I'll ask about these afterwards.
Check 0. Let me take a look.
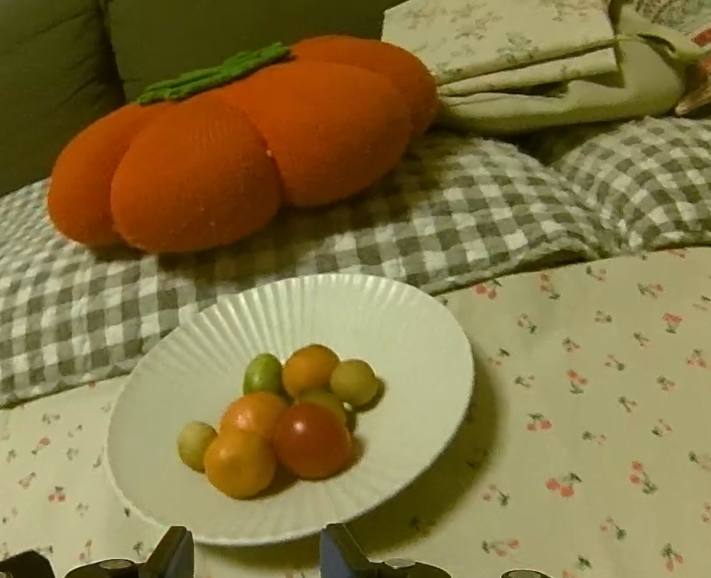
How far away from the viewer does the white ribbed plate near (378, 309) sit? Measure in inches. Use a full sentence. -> In this image, the depth of the white ribbed plate near (378, 309) is roughly 14 inches.
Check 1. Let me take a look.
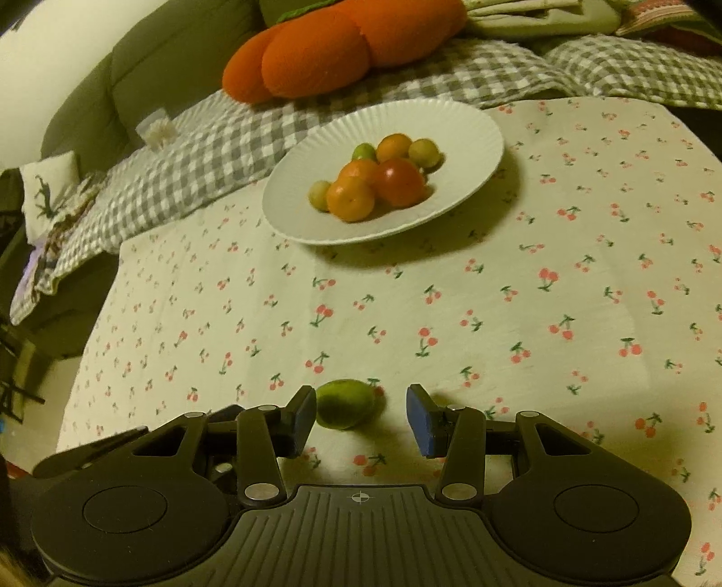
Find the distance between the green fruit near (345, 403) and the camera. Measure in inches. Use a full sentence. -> From the lens, the green fruit near (345, 403) is about 7 inches away.
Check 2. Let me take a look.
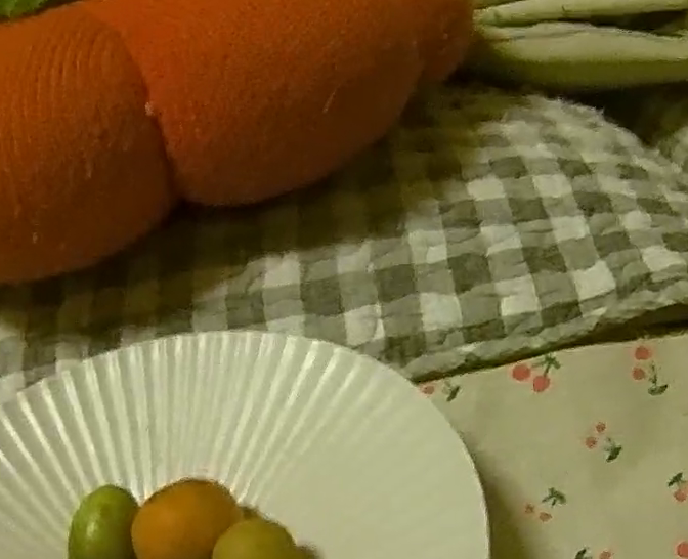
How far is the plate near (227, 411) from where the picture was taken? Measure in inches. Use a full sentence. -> The plate near (227, 411) appears at a camera distance of 11 inches.
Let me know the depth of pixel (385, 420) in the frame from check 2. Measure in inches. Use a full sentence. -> The camera is separated from pixel (385, 420) in the frame from check 2 by 9 inches.
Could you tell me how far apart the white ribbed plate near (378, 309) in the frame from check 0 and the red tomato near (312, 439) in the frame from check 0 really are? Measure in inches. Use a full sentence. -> The white ribbed plate near (378, 309) in the frame from check 0 and the red tomato near (312, 439) in the frame from check 0 are 5 inches apart.
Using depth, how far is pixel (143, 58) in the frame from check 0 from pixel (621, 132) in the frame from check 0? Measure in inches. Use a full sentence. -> The vector from pixel (143, 58) in the frame from check 0 to pixel (621, 132) in the frame from check 0 has a length of 28 inches.
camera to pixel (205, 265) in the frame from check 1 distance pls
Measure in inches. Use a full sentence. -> The camera is separated from pixel (205, 265) in the frame from check 1 by 13 inches.
